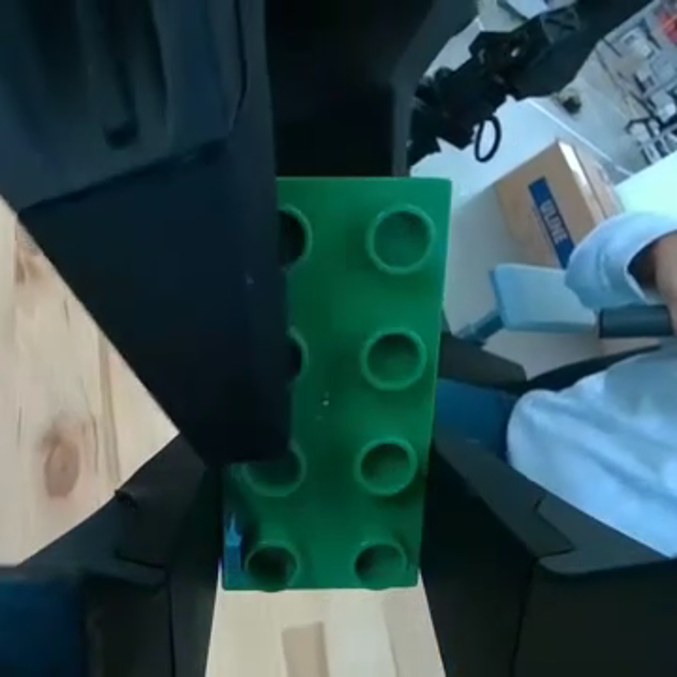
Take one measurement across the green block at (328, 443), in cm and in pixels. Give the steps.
True size ≈ 6.0 cm
Edge pixels: (314, 588), (356, 179)
Apparent size = sqrt((356 - 314)^2 + (588 - 179)^2) = 411 px
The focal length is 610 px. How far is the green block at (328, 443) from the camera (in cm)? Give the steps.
Distance from the camera = focal length * true size / apparent size = 610 * 6.0 / 411 = 8.9 cm
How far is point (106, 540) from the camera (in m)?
0.063
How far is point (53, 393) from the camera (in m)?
0.306
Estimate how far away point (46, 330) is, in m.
0.317
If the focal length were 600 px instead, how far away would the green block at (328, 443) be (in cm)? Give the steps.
Distance from the camera = focal length * true size / apparent size = 600 * 6.0 / 411 = 8.8 cm
